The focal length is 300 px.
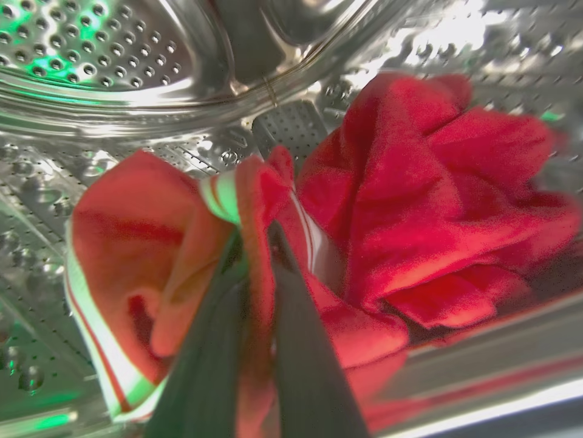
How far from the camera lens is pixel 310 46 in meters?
0.29

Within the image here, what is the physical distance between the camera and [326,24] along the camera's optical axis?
0.28m

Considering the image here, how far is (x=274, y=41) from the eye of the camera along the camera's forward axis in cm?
28.3

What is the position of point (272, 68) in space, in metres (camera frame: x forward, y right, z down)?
(0.304, -0.020, -0.155)

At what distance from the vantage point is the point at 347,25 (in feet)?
0.93

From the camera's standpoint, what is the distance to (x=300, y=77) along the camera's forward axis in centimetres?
31.4

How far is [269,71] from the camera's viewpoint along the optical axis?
0.31 meters

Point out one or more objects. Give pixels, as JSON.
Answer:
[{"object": "plain red cloth", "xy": [423, 201]}]

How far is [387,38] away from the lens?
0.29 meters

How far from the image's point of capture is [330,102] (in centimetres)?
30.0
